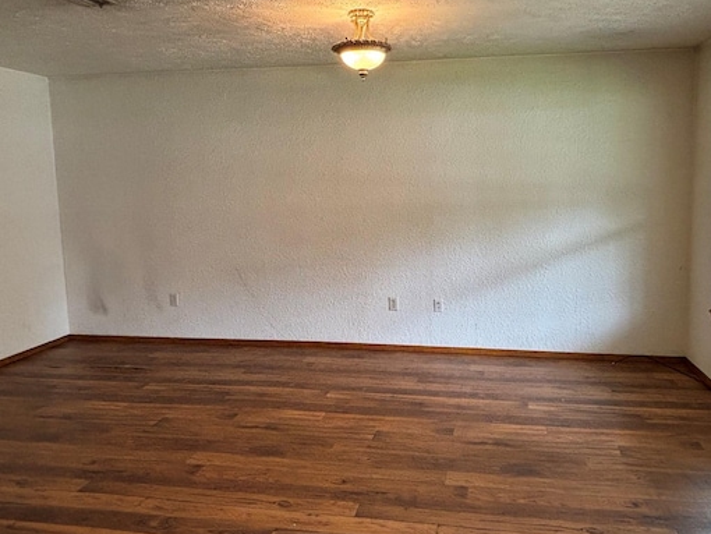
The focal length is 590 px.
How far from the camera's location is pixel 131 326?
5.64m

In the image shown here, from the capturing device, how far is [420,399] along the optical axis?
389 centimetres

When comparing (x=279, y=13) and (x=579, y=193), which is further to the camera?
(x=579, y=193)

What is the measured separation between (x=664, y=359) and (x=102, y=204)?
16.3 ft

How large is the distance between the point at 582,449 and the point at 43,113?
5149 mm

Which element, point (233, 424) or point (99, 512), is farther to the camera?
point (233, 424)

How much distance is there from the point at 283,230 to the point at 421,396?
6.51 ft

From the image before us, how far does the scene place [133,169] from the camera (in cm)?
540

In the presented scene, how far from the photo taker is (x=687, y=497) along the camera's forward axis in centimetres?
258

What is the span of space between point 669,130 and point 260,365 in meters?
3.64

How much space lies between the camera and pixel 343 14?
130 inches

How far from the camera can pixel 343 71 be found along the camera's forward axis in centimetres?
485

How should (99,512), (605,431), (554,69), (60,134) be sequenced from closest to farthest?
(99,512) < (605,431) < (554,69) < (60,134)

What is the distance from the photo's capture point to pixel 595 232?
14.9 feet

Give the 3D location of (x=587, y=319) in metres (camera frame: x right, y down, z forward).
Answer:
(1.86, 0.42, 4.64)

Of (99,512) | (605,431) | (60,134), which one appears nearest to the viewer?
(99,512)

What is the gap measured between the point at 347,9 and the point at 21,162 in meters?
3.44

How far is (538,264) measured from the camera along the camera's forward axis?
4.66 meters

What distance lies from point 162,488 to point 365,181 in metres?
2.88

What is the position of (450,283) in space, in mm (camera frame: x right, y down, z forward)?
(793, 138, 4850)

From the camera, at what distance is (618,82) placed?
4358 mm

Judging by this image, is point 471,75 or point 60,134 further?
point 60,134

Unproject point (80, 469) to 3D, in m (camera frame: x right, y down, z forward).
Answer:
(-1.39, 1.03, 3.11)
